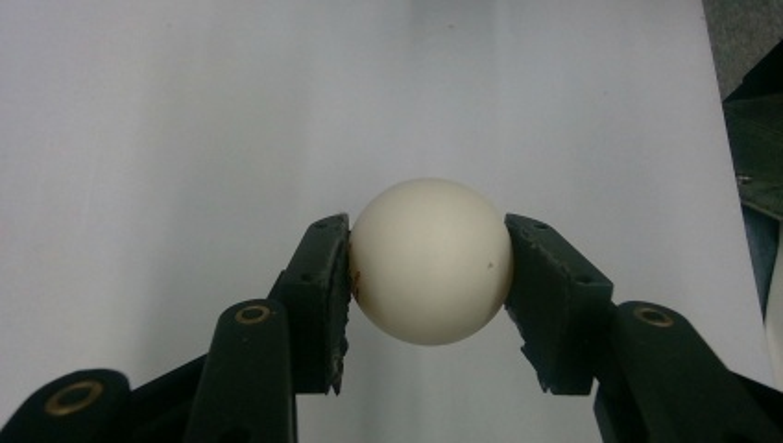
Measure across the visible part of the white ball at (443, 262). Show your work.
Real span ~ 3.4 cm
Edge pixels: (349, 262), (512, 262)
Apparent span = 512 - 349 = 163 px
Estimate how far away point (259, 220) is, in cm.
17.7
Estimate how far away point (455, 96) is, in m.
0.187
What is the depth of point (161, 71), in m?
0.193
